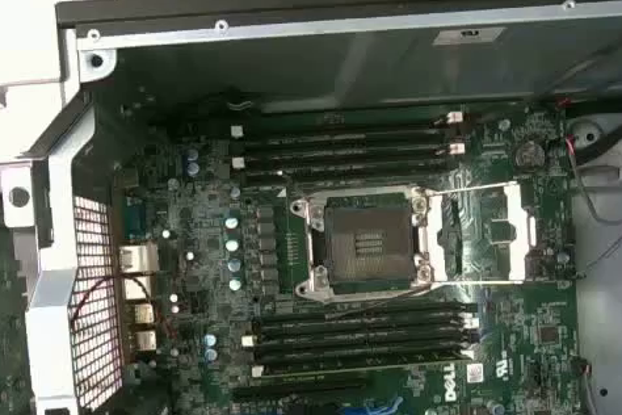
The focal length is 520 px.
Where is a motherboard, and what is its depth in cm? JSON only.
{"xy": [365, 260], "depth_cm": 35.0}
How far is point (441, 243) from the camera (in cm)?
34.1
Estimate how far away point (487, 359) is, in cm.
35.6
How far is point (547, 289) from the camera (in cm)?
35.6
